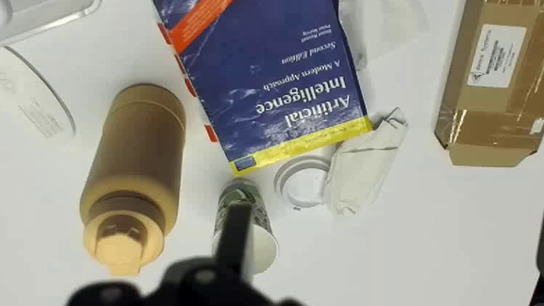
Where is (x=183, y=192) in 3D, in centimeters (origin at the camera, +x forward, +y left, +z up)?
(74.5, 12.3, -5.6)

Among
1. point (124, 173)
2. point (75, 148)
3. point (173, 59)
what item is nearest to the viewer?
point (124, 173)

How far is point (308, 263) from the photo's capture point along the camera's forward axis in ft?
2.763

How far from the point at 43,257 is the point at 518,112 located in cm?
69.2

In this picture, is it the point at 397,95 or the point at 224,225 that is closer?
the point at 224,225

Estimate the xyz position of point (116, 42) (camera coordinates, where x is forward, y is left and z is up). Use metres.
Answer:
(0.628, 0.179, 0.128)

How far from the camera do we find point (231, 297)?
108mm

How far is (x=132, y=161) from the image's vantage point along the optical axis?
510 millimetres

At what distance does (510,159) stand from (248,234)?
65.8 cm

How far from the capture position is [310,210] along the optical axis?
784mm

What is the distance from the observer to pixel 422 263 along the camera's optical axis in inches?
34.08

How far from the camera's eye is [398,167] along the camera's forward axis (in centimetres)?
75.7

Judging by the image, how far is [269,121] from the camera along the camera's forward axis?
648 millimetres

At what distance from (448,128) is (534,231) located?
30.3cm

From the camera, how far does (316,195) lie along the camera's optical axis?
0.752m

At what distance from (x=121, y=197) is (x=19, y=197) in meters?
0.325

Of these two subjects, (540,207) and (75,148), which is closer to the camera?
(75,148)

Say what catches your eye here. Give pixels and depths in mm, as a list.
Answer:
- white lid (304, 184): 741 mm
